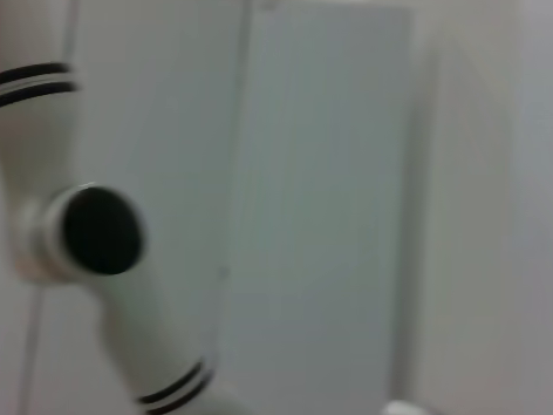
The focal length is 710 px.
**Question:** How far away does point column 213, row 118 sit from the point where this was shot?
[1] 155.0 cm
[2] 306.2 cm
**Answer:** 1

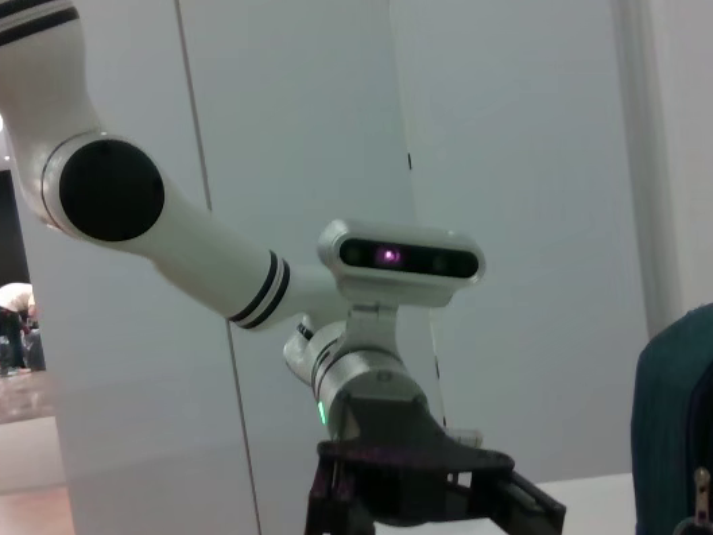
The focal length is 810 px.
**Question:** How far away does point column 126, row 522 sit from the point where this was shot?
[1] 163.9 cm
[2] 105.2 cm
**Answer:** 1

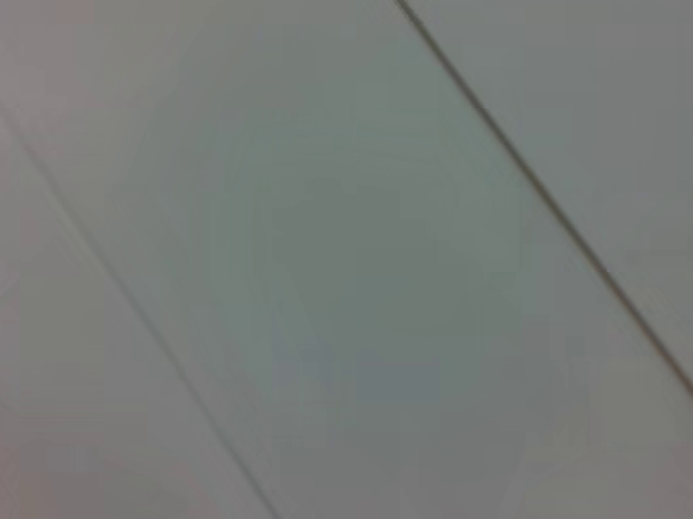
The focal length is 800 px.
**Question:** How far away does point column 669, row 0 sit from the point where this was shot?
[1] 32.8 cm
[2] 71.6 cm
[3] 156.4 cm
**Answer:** 1

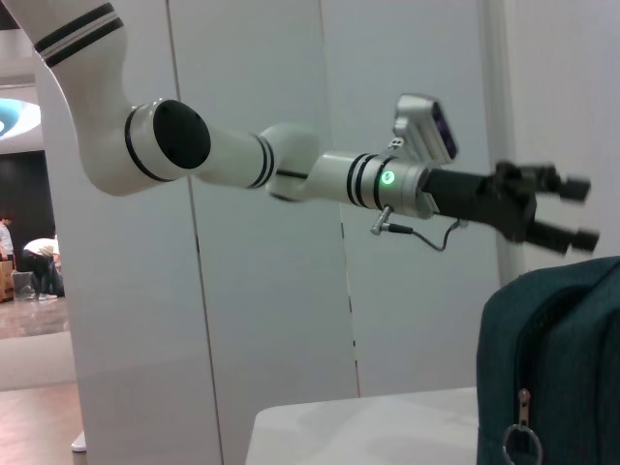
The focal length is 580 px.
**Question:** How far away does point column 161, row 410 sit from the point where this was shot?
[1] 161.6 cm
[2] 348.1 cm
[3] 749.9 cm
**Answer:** 1

